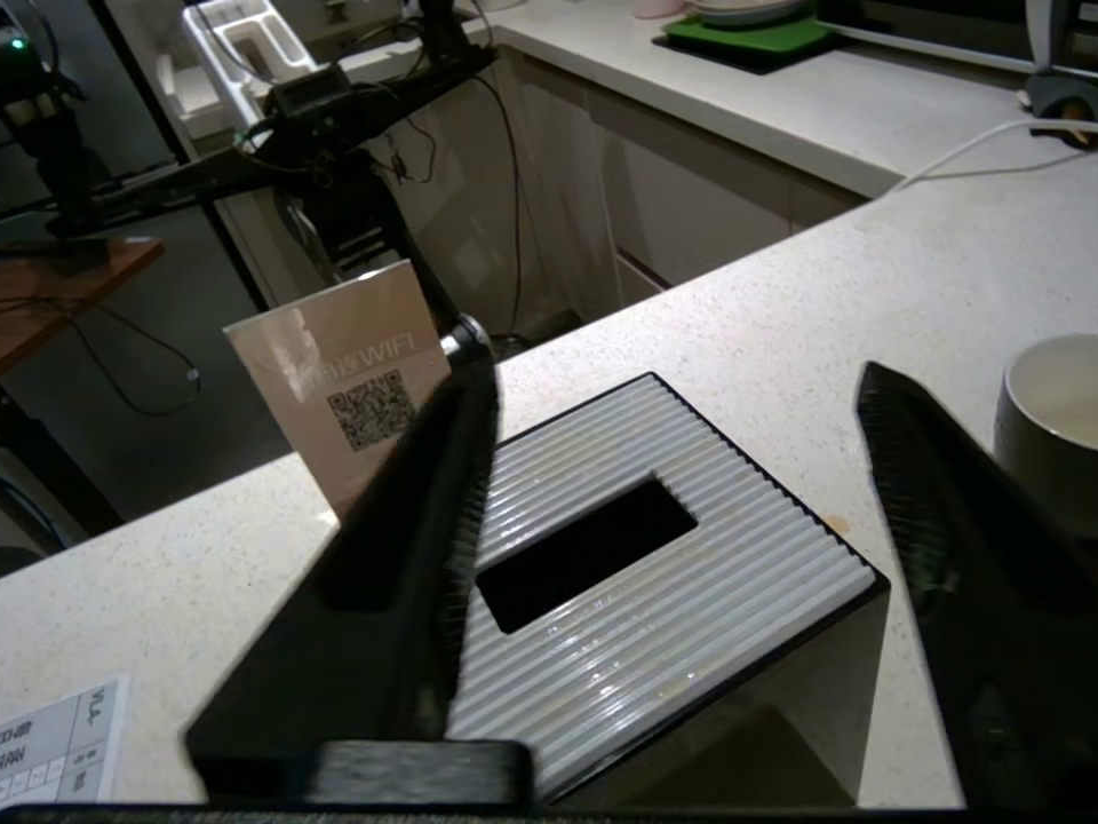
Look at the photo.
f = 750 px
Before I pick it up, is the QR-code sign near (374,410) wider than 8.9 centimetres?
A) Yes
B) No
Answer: B
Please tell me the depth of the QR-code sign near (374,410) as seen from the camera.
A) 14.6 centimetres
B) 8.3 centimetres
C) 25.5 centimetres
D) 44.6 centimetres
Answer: D
